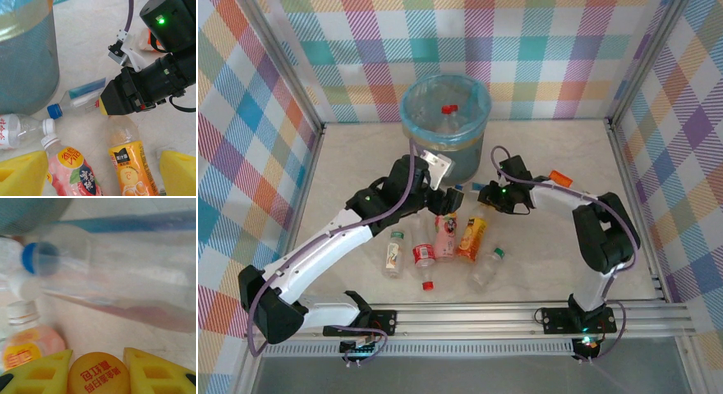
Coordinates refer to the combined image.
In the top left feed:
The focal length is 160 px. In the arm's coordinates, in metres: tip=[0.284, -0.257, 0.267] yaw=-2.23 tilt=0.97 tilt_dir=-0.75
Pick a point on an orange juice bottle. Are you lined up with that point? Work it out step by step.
Orange juice bottle: pixel (131, 171)
Where the gripper would land if lowered vertically: (88, 177)
Offset right in the picture ≈ 0.065 m
Offset up in the picture ≈ 0.007 m
Picture right, in the arm's axes = (cos(yaw), sin(yaw)) = (cos(-2.23), sin(-2.23)) = (-0.612, -0.790)
Picture up, in the arm's axes = (-sin(yaw), cos(yaw)) = (0.790, -0.612)
Move = offset right * picture right + offset up * picture up = 0.065 * (-0.612, -0.790) + 0.007 * (0.790, -0.612) = (-0.034, -0.056) m
Goal = tip + move = (0.284, -0.257) + (-0.034, -0.056) = (0.250, -0.313) m
Distance to move = sqrt((-0.034)^2 + (-0.056)^2) = 0.066 m
Lined up (within 0.02 m)? 0.066 >= 0.02, so no
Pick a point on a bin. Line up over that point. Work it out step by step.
Bin: pixel (15, 73)
Where the gripper would land if lowered vertically: (88, 177)
Offset right in the picture ≈ -0.111 m
Offset up in the picture ≈ 0.127 m
Picture right, in the arm's axes = (cos(yaw), sin(yaw)) = (cos(-2.23), sin(-2.23)) = (-0.612, -0.790)
Picture up, in the arm's axes = (-sin(yaw), cos(yaw)) = (0.790, -0.612)
Move = offset right * picture right + offset up * picture up = -0.111 * (-0.612, -0.790) + 0.127 * (0.790, -0.612) = (0.168, 0.010) m
Goal = tip + move = (0.284, -0.257) + (0.168, 0.010) = (0.452, -0.247) m
Distance to move = sqrt(0.168^2 + 0.010^2) = 0.168 m
Lined up already (within 0.02 m)? 0.168 >= 0.02, so no
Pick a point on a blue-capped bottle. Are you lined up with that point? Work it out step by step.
Blue-capped bottle: pixel (78, 98)
Where the gripper would land if lowered vertically: (88, 177)
Offset right in the picture ≈ -0.025 m
Offset up in the picture ≈ 0.154 m
Picture right, in the arm's axes = (cos(yaw), sin(yaw)) = (cos(-2.23), sin(-2.23)) = (-0.612, -0.790)
Picture up, in the arm's axes = (-sin(yaw), cos(yaw)) = (0.790, -0.612)
Move = offset right * picture right + offset up * picture up = -0.025 * (-0.612, -0.790) + 0.154 * (0.790, -0.612) = (0.137, -0.074) m
Goal = tip + move = (0.284, -0.257) + (0.137, -0.074) = (0.421, -0.331) m
Distance to move = sqrt(0.137^2 + (-0.074)^2) = 0.156 m
Lined up (within 0.02 m)? 0.156 >= 0.02, so no
